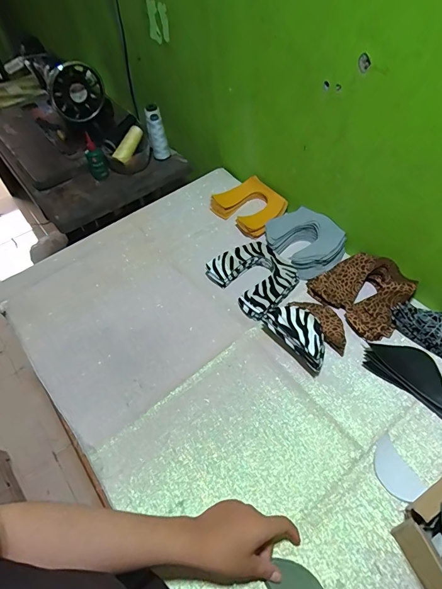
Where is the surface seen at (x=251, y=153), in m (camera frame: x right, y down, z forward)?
(0.069, -0.316, 0.835)

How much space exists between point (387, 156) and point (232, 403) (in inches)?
17.70

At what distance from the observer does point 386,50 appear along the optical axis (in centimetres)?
47.9

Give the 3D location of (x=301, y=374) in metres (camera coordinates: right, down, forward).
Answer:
(0.129, 0.128, 0.600)

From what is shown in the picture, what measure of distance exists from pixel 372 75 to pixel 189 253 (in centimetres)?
45.1

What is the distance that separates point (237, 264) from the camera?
731 mm

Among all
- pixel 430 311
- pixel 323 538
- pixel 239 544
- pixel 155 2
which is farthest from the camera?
pixel 155 2

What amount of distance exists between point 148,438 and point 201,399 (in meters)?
0.098

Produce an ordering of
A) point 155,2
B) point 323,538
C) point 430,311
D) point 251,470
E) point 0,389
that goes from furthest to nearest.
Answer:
point 0,389, point 155,2, point 430,311, point 251,470, point 323,538

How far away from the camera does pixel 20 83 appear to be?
1.248m

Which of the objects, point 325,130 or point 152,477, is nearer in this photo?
point 152,477

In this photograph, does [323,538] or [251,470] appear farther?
[251,470]

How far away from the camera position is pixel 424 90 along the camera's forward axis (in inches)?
18.38

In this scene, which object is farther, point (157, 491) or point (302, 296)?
point (302, 296)

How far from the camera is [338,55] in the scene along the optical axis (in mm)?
541

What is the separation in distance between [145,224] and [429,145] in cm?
57.3

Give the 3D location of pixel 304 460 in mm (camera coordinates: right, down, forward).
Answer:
(117, 234, 522)

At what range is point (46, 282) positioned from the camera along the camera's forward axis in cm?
76.8

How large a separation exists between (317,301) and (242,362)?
181 mm

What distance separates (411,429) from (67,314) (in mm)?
621

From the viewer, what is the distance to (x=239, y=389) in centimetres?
59.3

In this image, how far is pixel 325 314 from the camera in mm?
647

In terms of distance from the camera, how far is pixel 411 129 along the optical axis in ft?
1.672
